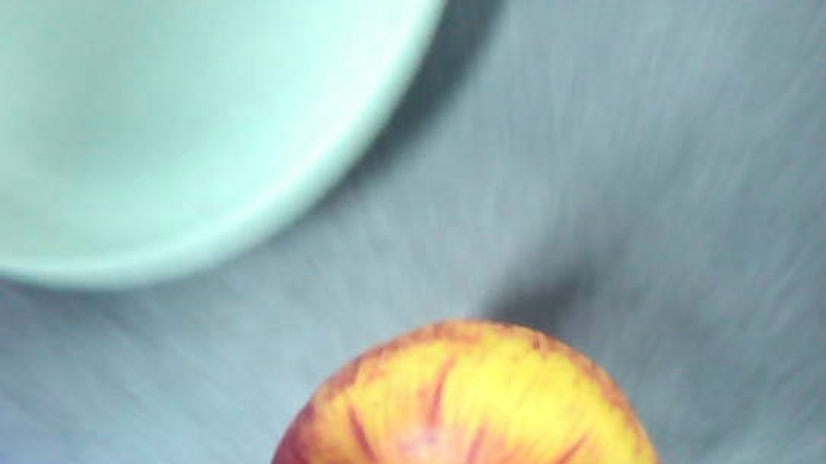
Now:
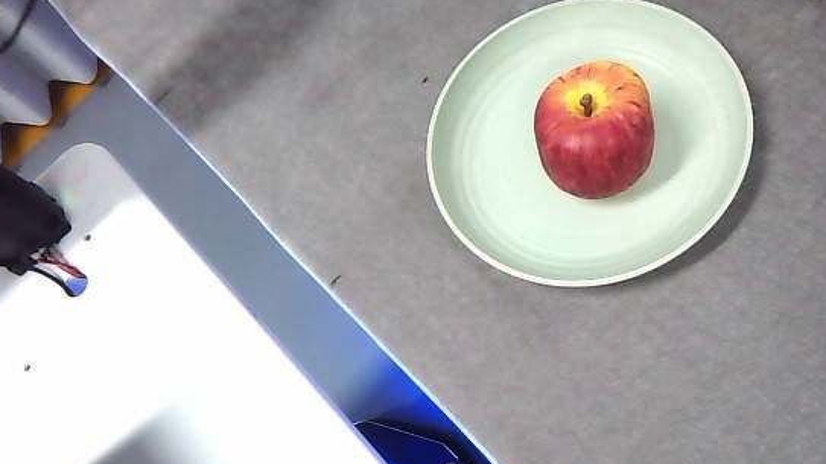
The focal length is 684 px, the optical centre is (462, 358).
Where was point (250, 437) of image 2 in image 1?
out of view
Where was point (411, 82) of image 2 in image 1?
out of view
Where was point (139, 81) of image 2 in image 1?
out of view
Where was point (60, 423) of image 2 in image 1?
out of view
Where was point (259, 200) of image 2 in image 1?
out of view
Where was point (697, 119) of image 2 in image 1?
out of view
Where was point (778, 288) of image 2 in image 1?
[621, 154]
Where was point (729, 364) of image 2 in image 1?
hidden
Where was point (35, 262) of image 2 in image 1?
out of view
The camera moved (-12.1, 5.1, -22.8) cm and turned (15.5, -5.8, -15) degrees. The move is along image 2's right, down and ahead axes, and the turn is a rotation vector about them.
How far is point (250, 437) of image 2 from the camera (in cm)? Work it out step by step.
Match in image 1: out of view, so can't triangulate
Estimated depth ≈ 44.1 cm
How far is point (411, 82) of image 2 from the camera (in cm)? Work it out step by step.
Match in image 1: out of view, so can't triangulate
Estimated depth ≈ 49.2 cm
